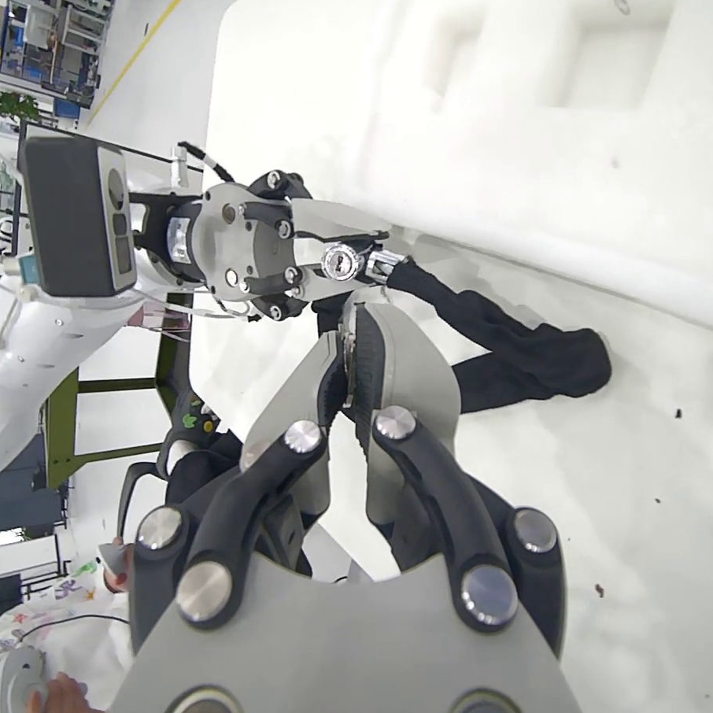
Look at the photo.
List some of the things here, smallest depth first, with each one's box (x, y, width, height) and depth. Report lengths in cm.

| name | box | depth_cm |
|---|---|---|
| black cloth strap | [313, 260, 298, 153] | 20.0 |
| black cloth strap | [165, 432, 77, 72] | 67.3 |
| green metal frame | [43, 294, 150, 195] | 125.2 |

